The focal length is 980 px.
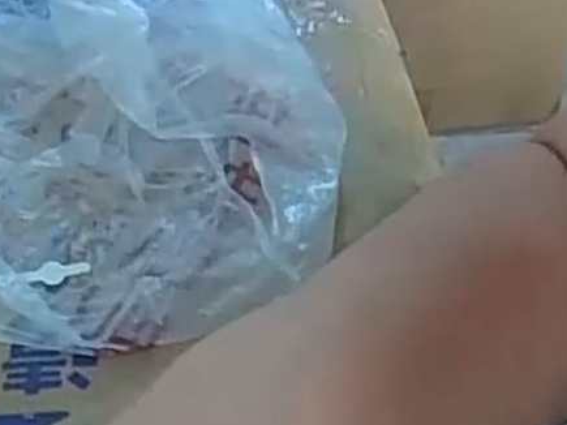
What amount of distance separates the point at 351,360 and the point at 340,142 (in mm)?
208

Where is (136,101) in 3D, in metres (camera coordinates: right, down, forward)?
(-0.067, -0.051, 0.442)

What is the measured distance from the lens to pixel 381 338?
10.11 inches

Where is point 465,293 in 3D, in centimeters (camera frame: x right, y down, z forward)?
(5.0, 2.3, 27.8)

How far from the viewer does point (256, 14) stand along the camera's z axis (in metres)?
0.49

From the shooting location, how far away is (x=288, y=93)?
0.46 m

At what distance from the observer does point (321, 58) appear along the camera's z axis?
51.5 centimetres

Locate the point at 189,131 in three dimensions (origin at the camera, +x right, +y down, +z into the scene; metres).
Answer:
(-0.042, -0.037, 0.439)

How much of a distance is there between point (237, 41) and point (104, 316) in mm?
163

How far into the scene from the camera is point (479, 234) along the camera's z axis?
31.5 cm

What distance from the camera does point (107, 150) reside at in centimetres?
44.6

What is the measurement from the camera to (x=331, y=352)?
247mm

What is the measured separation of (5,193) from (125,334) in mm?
101

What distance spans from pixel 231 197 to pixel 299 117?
0.195 ft

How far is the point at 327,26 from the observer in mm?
540

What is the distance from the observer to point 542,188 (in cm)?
33.9
